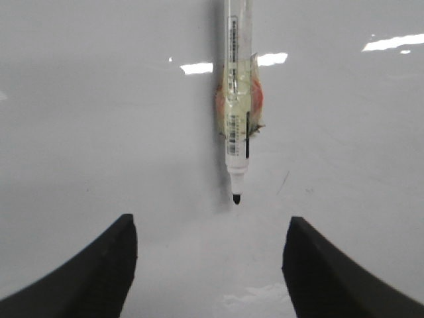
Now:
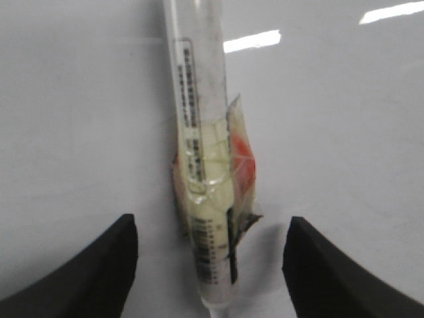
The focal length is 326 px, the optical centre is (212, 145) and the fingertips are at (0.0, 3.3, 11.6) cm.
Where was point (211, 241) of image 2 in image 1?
[237, 129]
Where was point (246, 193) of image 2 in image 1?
[257, 111]
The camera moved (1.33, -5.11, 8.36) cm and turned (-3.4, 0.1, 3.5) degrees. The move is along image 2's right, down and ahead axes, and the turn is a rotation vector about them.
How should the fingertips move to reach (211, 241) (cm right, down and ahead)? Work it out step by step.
Match in image 1: (237, 129)
Lens distortion: small
With the camera's turn undone = (237, 129) rotated by (3.4, -0.1, -3.5) degrees = (235, 108)
Disparity in y = 108 − 241 = -133 px
Pixels from centre = 108 − 145 = -37 px
Depth = (focal length × move down − pixels from centre × move ahead) / disparity = (326 × (-5.11) − (-37) × 8.36) / (-133) = (-1665.86 − (-309.32)) / (-133) = -1356.54 / (-133) = 10.2 cm
Right of the camera = (x − centre x) × depth / focal length = (211 − 212) × 10.2 / 326 = 0.0 cm
Down from the camera = (y − centre y) × depth / focal length = (241 − 145) × 10.2 / 326 = 3.0 cm
From the fingertips = (right, down, depth) − fingertips = (0.0, 3.0, 10.2) − (0.0, 3.3, 11.6) = (0.0, -0.3, -1.4) cm
Between the fingers? yes
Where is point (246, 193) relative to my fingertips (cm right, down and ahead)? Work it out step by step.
Match in image 1: (257, 111)
Lens distortion: small
With the camera's turn undone = (257, 111) rotated by (3.4, -0.1, -3.5) degrees = (254, 89)
Disparity in y = 89 − 193 = -104 px
Pixels from centre = 89 − 145 = -56 px
Depth = (focal length × move down − pixels from centre × move ahead) / disparity = (326 × (-5.11) − (-56) × 8.36) / (-104) = (-1665.86 − (-468.16)) / (-104) = -1197.7 / (-104) = 11.5 cm
Right of the camera = (x − centre x) × depth / focal length = (246 − 212) × 11.5 / 326 = 1.2 cm
Down from the camera = (y − centre y) × depth / focal length = (193 − 145) × 11.5 / 326 = 1.7 cm
From the fingertips = (right, down, depth) − fingertips = (1.2, 1.7, 11.5) − (0.0, 3.3, 11.6) = (1.2, -1.6, -0.1) cm
Between the fingers? maybe
